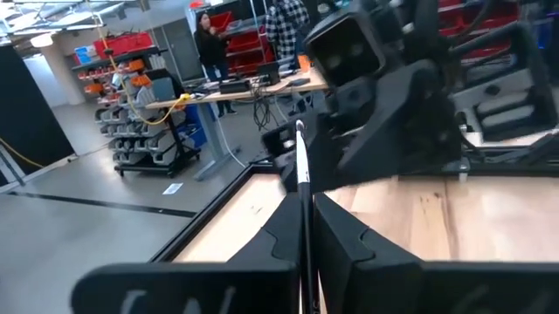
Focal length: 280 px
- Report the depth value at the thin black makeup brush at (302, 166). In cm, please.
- Close to 11.6cm.
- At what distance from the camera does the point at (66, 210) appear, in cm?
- I'd say 278.1cm.
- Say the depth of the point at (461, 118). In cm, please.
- Approximately 17.0cm.
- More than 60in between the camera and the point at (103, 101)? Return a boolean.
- True
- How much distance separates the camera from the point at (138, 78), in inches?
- Roughly 99.9in.
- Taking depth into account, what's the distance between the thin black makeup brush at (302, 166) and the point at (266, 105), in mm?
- It's about 1907mm.
